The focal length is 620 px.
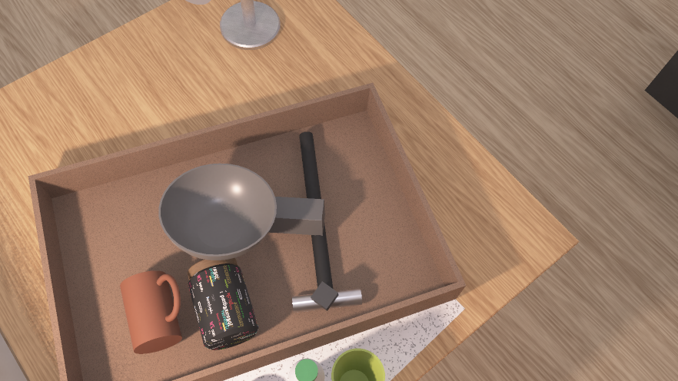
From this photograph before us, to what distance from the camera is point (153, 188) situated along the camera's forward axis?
107.6 cm

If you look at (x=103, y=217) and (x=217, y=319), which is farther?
(x=103, y=217)

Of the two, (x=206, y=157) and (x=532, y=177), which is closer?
(x=206, y=157)

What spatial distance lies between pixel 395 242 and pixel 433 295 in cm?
14.2

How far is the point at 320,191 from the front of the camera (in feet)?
3.565

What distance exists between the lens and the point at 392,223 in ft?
3.493

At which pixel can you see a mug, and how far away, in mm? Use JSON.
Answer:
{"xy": [151, 310], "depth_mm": 911}

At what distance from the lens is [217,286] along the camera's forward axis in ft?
3.008

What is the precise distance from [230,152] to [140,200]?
17.7 centimetres

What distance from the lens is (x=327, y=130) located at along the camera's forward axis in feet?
3.748

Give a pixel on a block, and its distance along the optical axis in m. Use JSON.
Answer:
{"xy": [299, 216], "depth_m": 0.992}

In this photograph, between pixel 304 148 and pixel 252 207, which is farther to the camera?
pixel 304 148

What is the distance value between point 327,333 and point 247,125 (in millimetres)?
391

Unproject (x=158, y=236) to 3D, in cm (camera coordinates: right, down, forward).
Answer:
(-30.4, 7.7, 103.7)

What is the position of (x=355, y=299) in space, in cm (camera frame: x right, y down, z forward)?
(2.6, 17.3, 97.8)

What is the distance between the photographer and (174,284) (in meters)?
0.913

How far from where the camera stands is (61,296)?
0.947 meters

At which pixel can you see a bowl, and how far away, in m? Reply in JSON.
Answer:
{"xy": [217, 211], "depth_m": 1.003}

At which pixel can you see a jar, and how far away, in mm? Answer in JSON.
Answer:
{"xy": [221, 303], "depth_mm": 905}

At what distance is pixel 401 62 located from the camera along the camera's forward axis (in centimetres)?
200.1

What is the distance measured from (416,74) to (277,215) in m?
1.128
